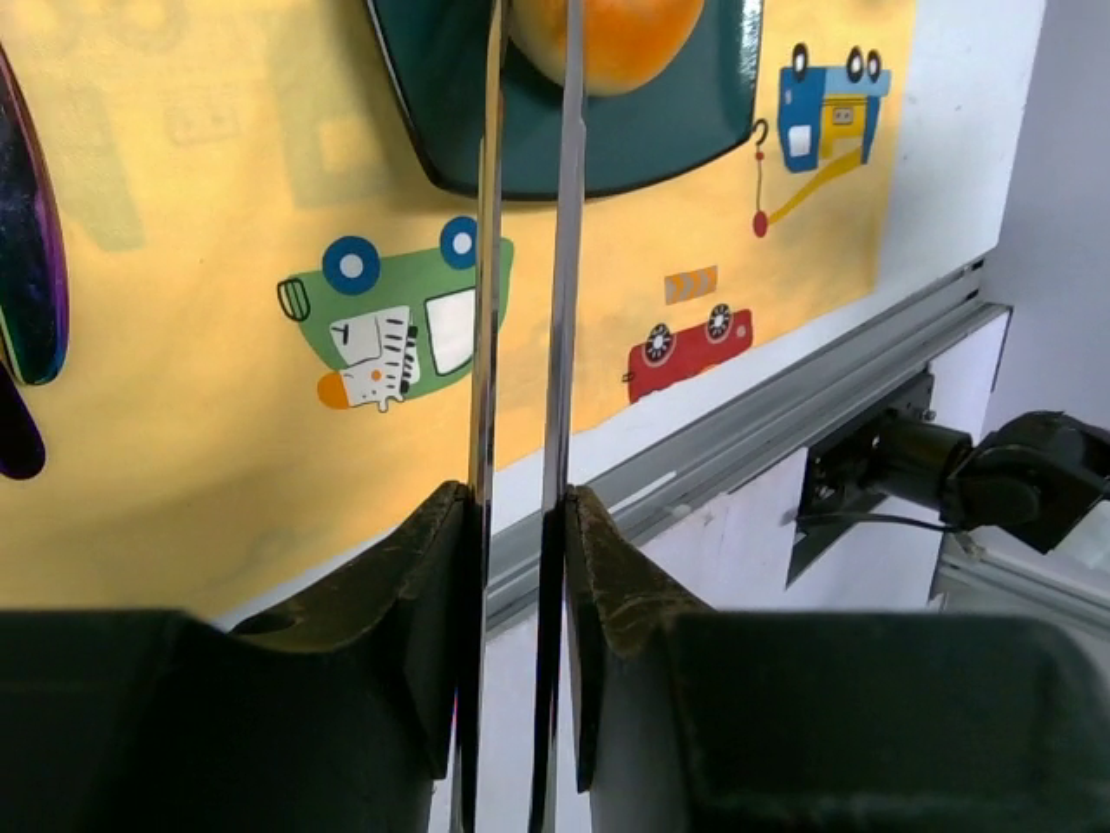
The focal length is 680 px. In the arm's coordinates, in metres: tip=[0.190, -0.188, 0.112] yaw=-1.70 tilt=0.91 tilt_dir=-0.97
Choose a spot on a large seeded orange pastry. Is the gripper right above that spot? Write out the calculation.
Large seeded orange pastry: at (633, 35)
Spot straight below the gripper: (314, 403)
Offset right in the picture ≈ 0.089 m
Offset up in the picture ≈ 0.108 m
Picture right, in the arm's axes = (cos(yaw), sin(yaw)) = (cos(-1.70), sin(-1.70)) = (-0.129, -0.992)
Picture up, in the arm's axes = (-sin(yaw), cos(yaw)) = (0.992, -0.129)
Move = offset right × picture right + offset up × picture up = 0.089 × (-0.129, -0.992) + 0.108 × (0.992, -0.129) = (0.096, -0.102) m
Goal = tip + move = (0.190, -0.188) + (0.096, -0.102) = (0.286, -0.290) m
Length of the move = √(0.096² + (-0.102)²) = 0.140 m
Lined up (within 0.02 m)? 0.140 ≥ 0.02, so no
